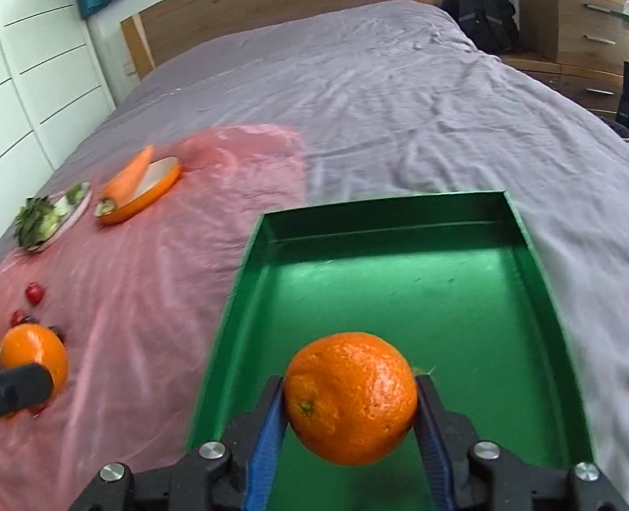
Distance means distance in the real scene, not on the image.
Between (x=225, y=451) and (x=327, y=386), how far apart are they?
0.112 ft

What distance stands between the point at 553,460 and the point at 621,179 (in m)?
0.331

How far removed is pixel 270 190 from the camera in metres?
0.397

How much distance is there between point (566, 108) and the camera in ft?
1.382

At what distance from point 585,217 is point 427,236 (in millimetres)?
155

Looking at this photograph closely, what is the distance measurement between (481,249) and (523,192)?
0.097 metres

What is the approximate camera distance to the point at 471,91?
53.2cm

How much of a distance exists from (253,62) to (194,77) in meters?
0.262

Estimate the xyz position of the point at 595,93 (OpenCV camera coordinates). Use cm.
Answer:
(124.7, -80.6, 107.7)

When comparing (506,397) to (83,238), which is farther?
(83,238)

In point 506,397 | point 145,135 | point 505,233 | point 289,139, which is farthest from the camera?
point 145,135

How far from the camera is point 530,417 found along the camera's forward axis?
0.506 feet

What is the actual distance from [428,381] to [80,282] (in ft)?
1.400

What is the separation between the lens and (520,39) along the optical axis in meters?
1.231

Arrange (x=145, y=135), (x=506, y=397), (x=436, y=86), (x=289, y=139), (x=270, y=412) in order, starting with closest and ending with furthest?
(x=270, y=412), (x=506, y=397), (x=289, y=139), (x=436, y=86), (x=145, y=135)

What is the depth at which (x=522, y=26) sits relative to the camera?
1.202 meters

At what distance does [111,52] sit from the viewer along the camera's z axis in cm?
152.6

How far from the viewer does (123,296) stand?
315 millimetres

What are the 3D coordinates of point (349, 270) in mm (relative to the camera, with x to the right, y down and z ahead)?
(28, 12, 279)

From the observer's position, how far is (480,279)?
238mm

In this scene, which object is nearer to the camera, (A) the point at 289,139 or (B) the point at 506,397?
(B) the point at 506,397

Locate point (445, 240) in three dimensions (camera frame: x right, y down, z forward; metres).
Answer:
(0.110, -0.014, 0.278)

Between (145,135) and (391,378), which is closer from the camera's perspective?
(391,378)
